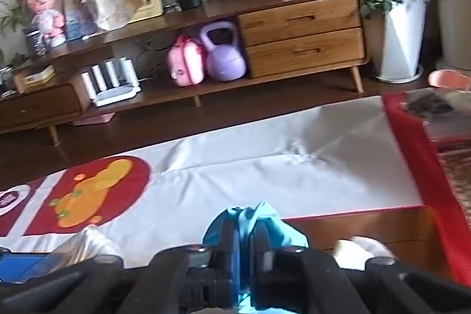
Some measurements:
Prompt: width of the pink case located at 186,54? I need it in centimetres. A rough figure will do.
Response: 16 centimetres

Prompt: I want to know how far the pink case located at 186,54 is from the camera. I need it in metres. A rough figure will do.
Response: 1.76 metres

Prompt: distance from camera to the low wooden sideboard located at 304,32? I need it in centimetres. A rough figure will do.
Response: 166 centimetres

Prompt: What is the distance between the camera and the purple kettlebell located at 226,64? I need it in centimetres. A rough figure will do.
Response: 175 centimetres

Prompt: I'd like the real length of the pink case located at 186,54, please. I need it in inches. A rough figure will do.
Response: 9 inches

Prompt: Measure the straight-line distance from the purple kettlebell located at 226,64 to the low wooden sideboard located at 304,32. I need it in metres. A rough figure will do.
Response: 0.35 metres

